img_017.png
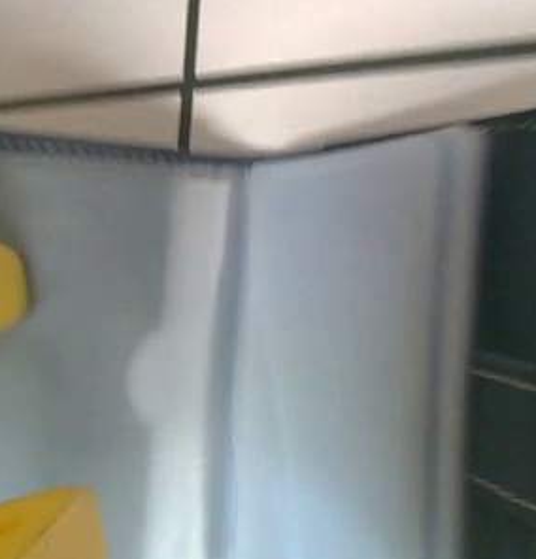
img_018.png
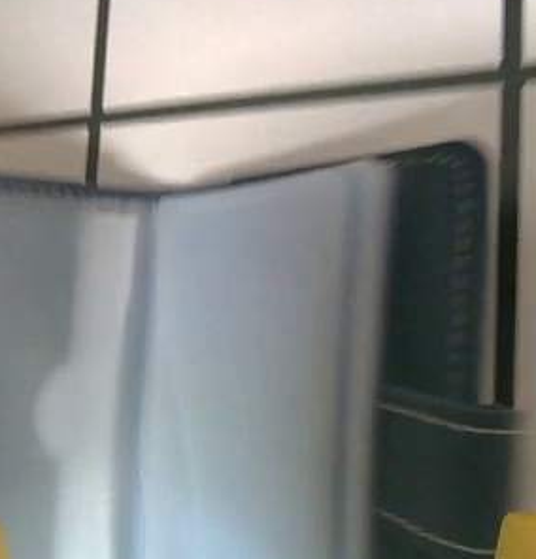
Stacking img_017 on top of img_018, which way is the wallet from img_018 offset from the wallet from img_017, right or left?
Left.
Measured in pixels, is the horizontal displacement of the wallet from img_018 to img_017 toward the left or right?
Right.
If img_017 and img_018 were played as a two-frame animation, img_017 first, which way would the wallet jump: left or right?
Left.
